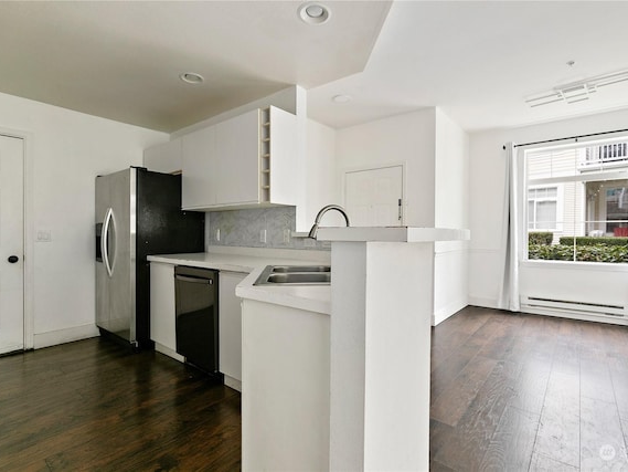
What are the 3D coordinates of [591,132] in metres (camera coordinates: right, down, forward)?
(3.57, -1.34, 4.02)

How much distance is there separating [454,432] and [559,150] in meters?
4.33

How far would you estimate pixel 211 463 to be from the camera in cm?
162

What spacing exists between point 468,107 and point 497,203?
160 cm

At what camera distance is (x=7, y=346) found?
10.6 ft

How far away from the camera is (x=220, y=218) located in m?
3.81

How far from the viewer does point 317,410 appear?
3.25ft

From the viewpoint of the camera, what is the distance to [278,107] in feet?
10.5

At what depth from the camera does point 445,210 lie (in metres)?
4.05

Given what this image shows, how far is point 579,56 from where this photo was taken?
2643 millimetres

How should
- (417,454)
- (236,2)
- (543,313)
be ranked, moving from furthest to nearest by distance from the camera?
1. (543,313)
2. (236,2)
3. (417,454)

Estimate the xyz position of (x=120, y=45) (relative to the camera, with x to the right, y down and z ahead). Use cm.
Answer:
(-140, -138, 242)

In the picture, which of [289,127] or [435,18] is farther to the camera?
[289,127]

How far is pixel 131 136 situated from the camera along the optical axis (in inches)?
159

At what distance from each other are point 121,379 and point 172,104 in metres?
2.64

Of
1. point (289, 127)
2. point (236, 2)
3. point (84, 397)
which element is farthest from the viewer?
point (289, 127)

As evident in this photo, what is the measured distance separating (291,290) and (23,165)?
11.9ft

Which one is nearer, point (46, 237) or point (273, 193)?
point (273, 193)

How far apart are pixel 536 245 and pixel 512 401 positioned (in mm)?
3233

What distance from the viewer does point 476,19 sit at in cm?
217

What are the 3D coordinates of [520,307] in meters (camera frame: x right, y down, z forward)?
(2.92, 1.01, 4.46)

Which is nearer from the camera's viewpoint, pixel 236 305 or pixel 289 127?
pixel 236 305

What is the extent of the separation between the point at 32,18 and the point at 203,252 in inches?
94.6
